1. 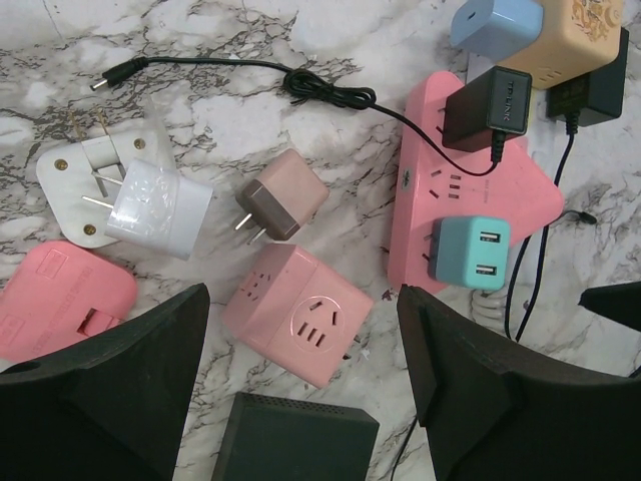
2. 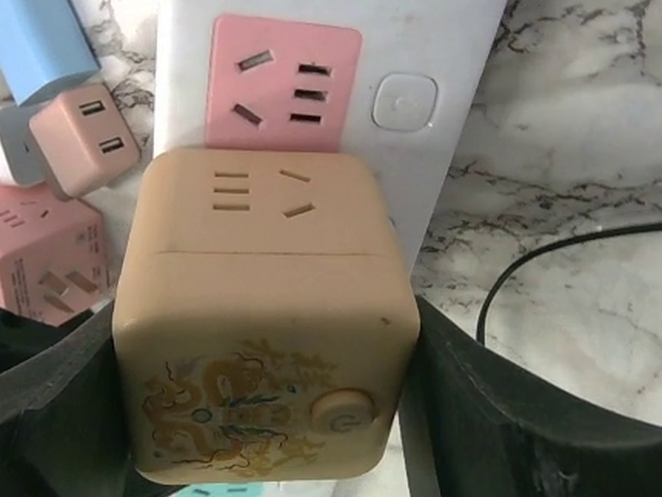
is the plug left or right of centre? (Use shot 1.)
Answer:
right
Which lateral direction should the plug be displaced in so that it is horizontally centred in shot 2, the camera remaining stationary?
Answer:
right
